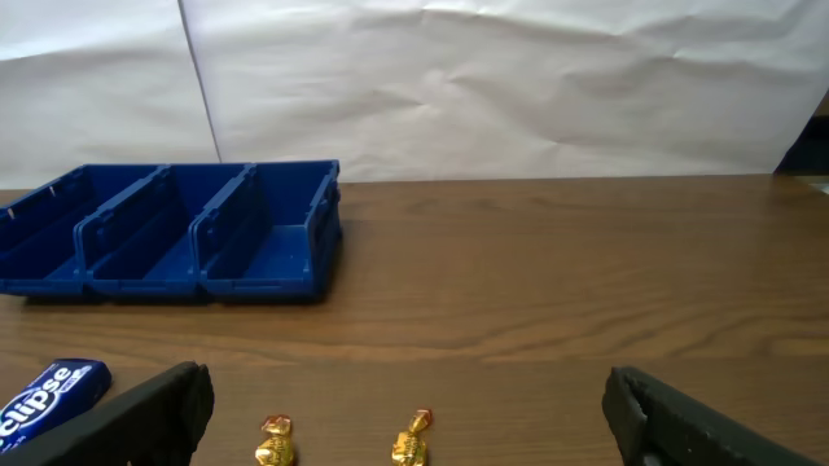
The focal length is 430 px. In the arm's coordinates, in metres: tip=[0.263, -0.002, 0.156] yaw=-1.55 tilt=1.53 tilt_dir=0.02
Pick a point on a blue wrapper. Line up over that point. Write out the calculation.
Blue wrapper: pixel (65, 392)
Spot straight below the gripper: below the picture
Error right in the picture ≈ -0.233 m
Error up in the picture ≈ 0.109 m
Picture right, in the arm's axes = (cos(yaw), sin(yaw)) = (cos(-1.55), sin(-1.55)) = (0.021, -1.000)
Picture up, in the arm's axes = (-sin(yaw), cos(yaw)) = (1.000, 0.021)
Move = error right × picture right + error up × picture up = -0.233 × (0.021, -1.000) + 0.109 × (1.000, 0.021) = (0.104, 0.235) m
Target = tip + move = (0.263, -0.002) + (0.104, 0.235) = (0.367, 0.233) m
Distance to move = √(0.104² + 0.235²) = 0.257 m
Already lined up (within 0.02 m)? 0.257 ≥ 0.02, so no
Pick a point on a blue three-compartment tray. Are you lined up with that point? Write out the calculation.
Blue three-compartment tray: pixel (220, 231)
Spot straight below the gripper: below the picture
Error right in the picture ≈ -0.182 m
Error up in the picture ≈ 0.259 m
Picture right, in the arm's axes = (cos(yaw), sin(yaw)) = (cos(-1.55), sin(-1.55)) = (0.021, -1.000)
Picture up, in the arm's axes = (-sin(yaw), cos(yaw)) = (1.000, 0.021)
Move = error right × picture right + error up × picture up = -0.182 × (0.021, -1.000) + 0.259 × (1.000, 0.021) = (0.255, 0.187) m
Target = tip + move = (0.263, -0.002) + (0.255, 0.187) = (0.518, 0.185) m
Distance to move = √(0.255² + 0.187²) = 0.316 m
Lined up (within 0.02 m)? 0.316 ≥ 0.02, so no
